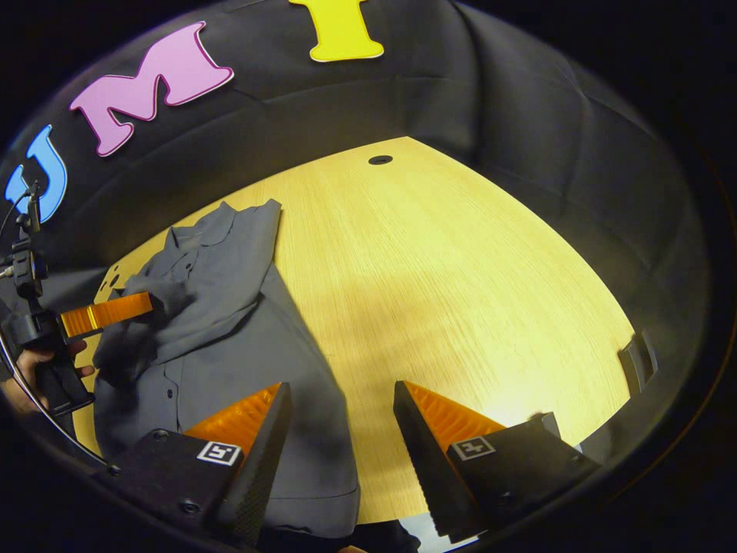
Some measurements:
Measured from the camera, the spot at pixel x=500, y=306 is 23.0 cm away.
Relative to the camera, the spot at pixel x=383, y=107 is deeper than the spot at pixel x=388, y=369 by 26.1 cm.
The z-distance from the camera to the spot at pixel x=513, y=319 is 21.8 cm.
